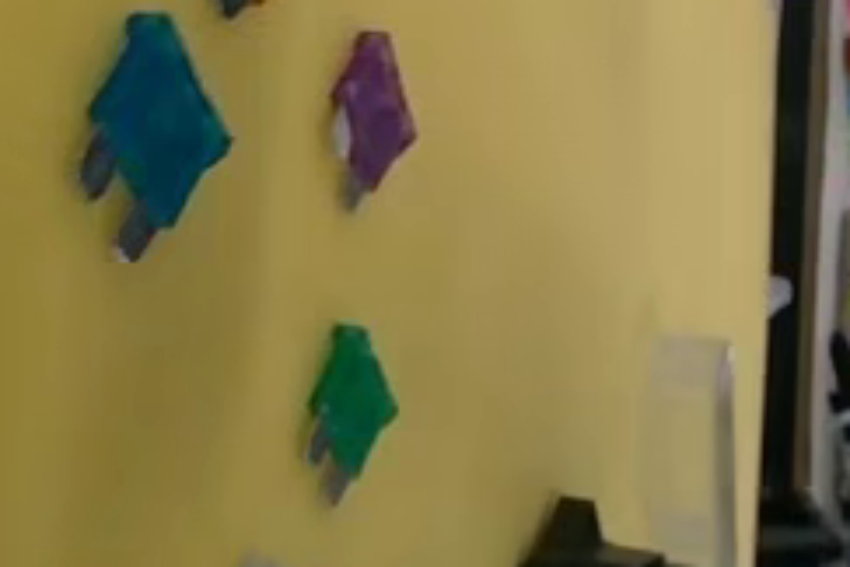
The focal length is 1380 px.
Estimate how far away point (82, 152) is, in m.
0.123
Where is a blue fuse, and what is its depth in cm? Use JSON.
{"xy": [155, 138], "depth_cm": 13.3}
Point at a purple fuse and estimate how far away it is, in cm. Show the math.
Location: (372, 127)
Opposite edges: (355, 41), (383, 175)
Size in pixels = √((383 - 355)² + (175 - 41)²) = 137 px
Real size ≈ 1.9 cm
Distance from the camera = focal length × real size / size in pixels = 1380 × 1.9 / 137 = 19.1 cm
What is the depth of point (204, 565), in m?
0.147
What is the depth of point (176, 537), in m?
0.141
